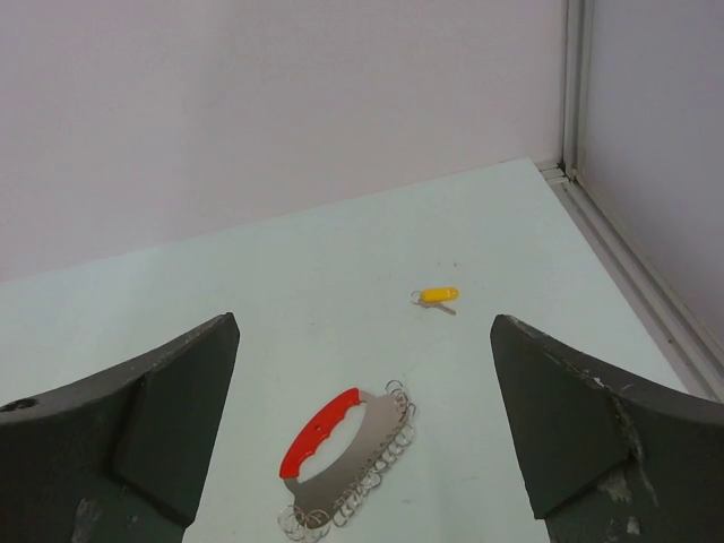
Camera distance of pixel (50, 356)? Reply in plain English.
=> Roughly 66.5 centimetres from the viewpoint.
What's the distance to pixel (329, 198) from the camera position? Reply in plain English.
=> About 80.3 centimetres.
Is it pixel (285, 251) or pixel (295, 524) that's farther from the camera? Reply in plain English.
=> That's pixel (285, 251).
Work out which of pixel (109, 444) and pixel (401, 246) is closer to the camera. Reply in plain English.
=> Pixel (109, 444) is nearer.
